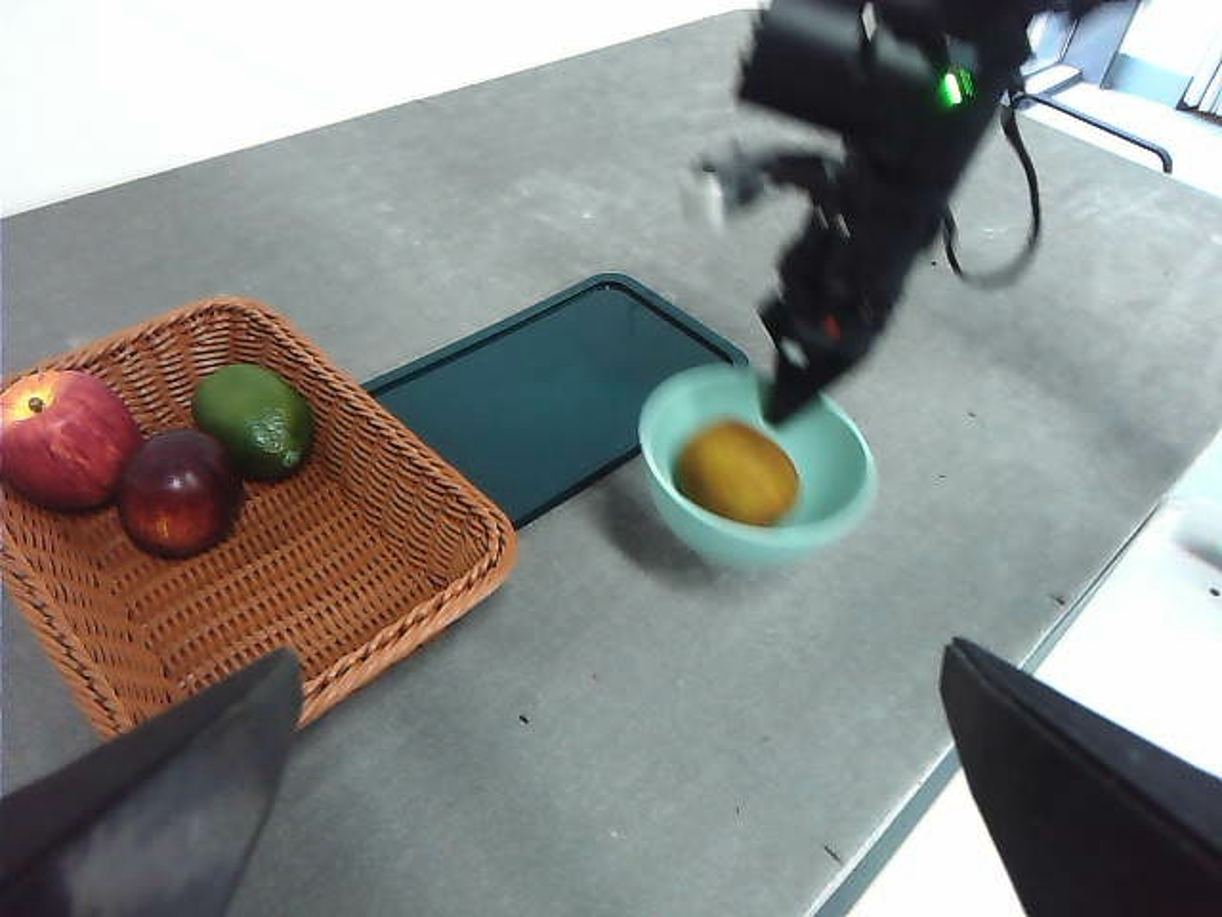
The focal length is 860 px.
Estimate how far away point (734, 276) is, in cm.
73.2
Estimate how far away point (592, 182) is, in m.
0.824
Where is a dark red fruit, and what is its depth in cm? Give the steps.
Pixel: (178, 493)
Opposite edges: (149, 439), (205, 550)
Span in pixels = √((205 − 149)² + (550 − 439)²) = 124 px
Physical span ≈ 6.4 cm
Distance from the camera = focal length × physical span ÷ span in pixels = 860 × 6.4 ÷ 124 = 44.4 cm
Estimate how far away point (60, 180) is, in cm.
72.5
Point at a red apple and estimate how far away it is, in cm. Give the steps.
Pixel: (67, 434)
Opposite edges: (71, 371), (71, 511)
Span in pixels = 511 − 371 = 140 px
Physical span ≈ 7.5 cm
Distance from the camera = focal length × physical span ÷ span in pixels = 860 × 7.5 ÷ 140 = 46.1 cm
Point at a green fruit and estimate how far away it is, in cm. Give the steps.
Pixel: (254, 419)
Opposite edges: (215, 370), (299, 464)
Span in pixels = √((299 − 215)² + (464 − 370)²) = 126 px
Physical span ≈ 7.5 cm
Distance from the camera = focal length × physical span ÷ span in pixels = 860 × 7.5 ÷ 126 = 51.2 cm
